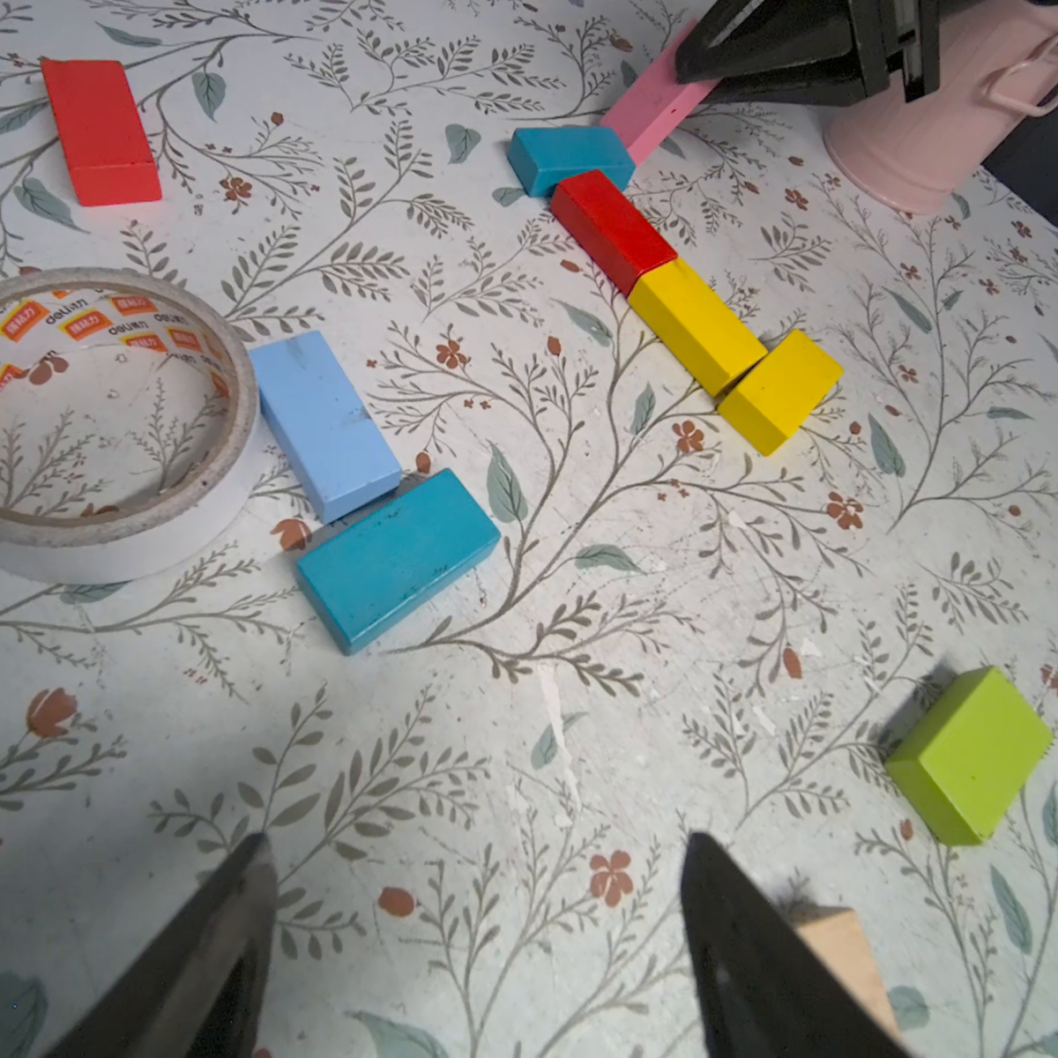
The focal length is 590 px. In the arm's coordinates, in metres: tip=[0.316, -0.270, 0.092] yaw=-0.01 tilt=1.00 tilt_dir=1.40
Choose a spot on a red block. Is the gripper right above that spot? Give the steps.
Red block: at (109, 160)
Spot straight below the gripper: (408, 872)
Gap right in the picture: about -0.126 m
Gap up in the picture: about 0.218 m
Picture right, in the arm's axes = (cos(yaw), sin(yaw)) = (cos(-0.01), sin(-0.01)) = (1.000, -0.010)
Picture up, in the arm's axes = (-sin(yaw), cos(yaw)) = (0.010, 1.000)
Move = gap right * picture right + gap up * picture up = -0.126 * (1.000, -0.010) + 0.218 * (0.010, 1.000) = (-0.124, 0.219) m
Target = tip + move = (0.316, -0.270) + (-0.124, 0.219) = (0.192, -0.051) m
Distance to move = sqrt((-0.124)^2 + 0.219^2) = 0.252 m
Lined up (within 0.02 m)? 0.252 >= 0.02, so no
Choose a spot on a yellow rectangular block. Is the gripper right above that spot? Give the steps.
Yellow rectangular block: at (786, 387)
Spot straight below the gripper: (408, 872)
Gap right in the picture: about 0.154 m
Gap up in the picture: about 0.175 m
Picture right, in the arm's axes = (cos(yaw), sin(yaw)) = (cos(-0.01), sin(-0.01)) = (1.000, -0.010)
Picture up, in the arm's axes = (-sin(yaw), cos(yaw)) = (0.010, 1.000)
Move = gap right * picture right + gap up * picture up = 0.154 * (1.000, -0.010) + 0.175 * (0.010, 1.000) = (0.156, 0.173) m
Target = tip + move = (0.316, -0.270) + (0.156, 0.173) = (0.472, -0.097) m
Distance to move = sqrt(0.156^2 + 0.173^2) = 0.233 m
Lined up (within 0.02 m)? 0.233 >= 0.02, so no
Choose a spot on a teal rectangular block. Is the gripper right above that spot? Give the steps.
Teal rectangular block: at (374, 575)
Spot straight below the gripper: (408, 872)
Gap right in the picture: about -0.017 m
Gap up in the picture: about 0.074 m
Picture right, in the arm's axes = (cos(yaw), sin(yaw)) = (cos(-0.01), sin(-0.01)) = (1.000, -0.010)
Picture up, in the arm's axes = (-sin(yaw), cos(yaw)) = (0.010, 1.000)
Move = gap right * picture right + gap up * picture up = -0.017 * (1.000, -0.010) + 0.074 * (0.010, 1.000) = (-0.016, 0.074) m
Target = tip + move = (0.316, -0.270) + (-0.016, 0.074) = (0.300, -0.196) m
Distance to move = sqrt((-0.016)^2 + 0.074^2) = 0.076 m
Lined up (within 0.02 m)? 0.076 >= 0.02, so no
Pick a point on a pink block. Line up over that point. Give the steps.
Pink block: at (656, 104)
Spot straight below the gripper: (408, 872)
Gap right in the picture: about 0.101 m
Gap up in the picture: about 0.314 m
Picture right, in the arm's axes = (cos(yaw), sin(yaw)) = (cos(-0.01), sin(-0.01)) = (1.000, -0.010)
Picture up, in the arm's axes = (-sin(yaw), cos(yaw)) = (0.010, 1.000)
Move = gap right * picture right + gap up * picture up = 0.101 * (1.000, -0.010) + 0.314 * (0.010, 1.000) = (0.104, 0.313) m
Target = tip + move = (0.316, -0.270) + (0.104, 0.313) = (0.420, 0.043) m
Distance to move = sqrt(0.104^2 + 0.313^2) = 0.330 m
Lined up before the move (within 0.02 m)? 0.330 >= 0.02, so no
